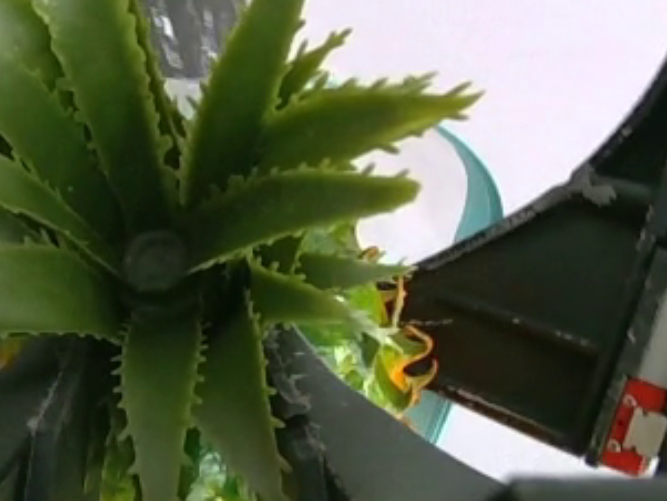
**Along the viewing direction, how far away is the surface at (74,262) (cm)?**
~11.1 cm

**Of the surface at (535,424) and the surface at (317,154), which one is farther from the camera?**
the surface at (535,424)

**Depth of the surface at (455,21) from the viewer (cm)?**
~77.1 cm

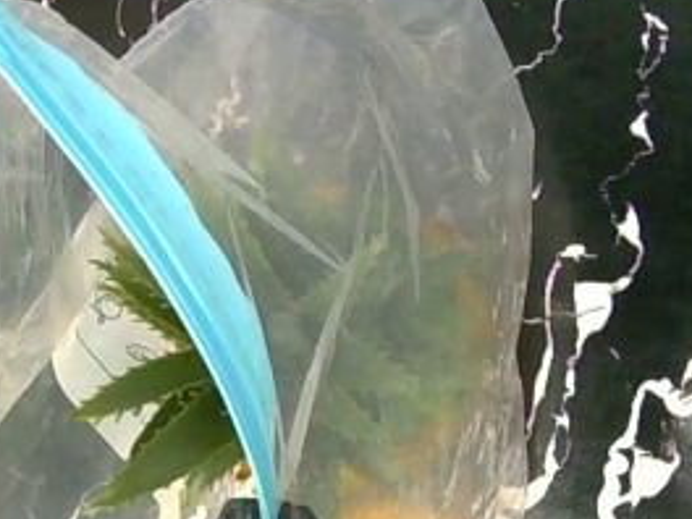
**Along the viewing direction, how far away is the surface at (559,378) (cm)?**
~36.7 cm

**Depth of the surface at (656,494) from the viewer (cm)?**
~35.5 cm

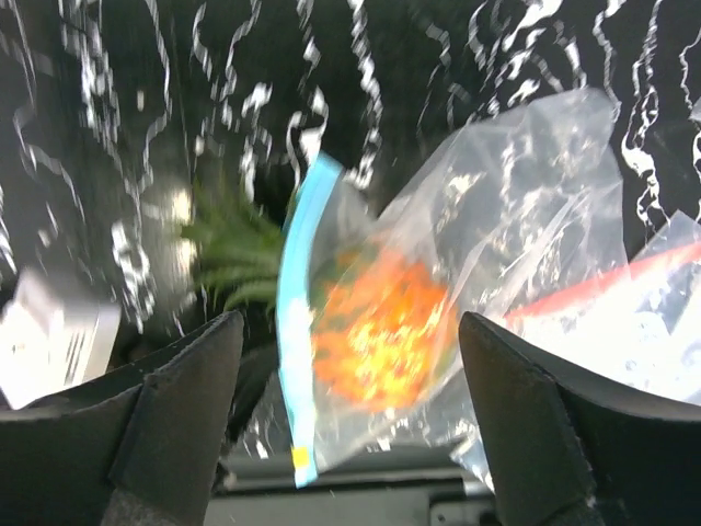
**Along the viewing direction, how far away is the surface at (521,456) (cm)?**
~9.6 cm

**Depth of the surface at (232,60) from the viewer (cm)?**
~29.4 cm

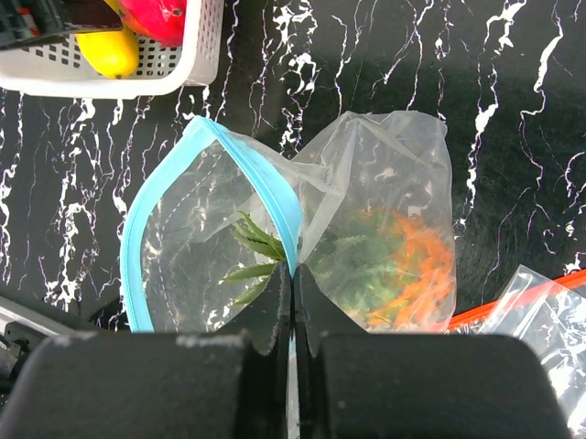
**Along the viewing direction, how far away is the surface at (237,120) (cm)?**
~41.1 cm

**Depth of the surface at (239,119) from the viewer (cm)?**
~41.0 cm

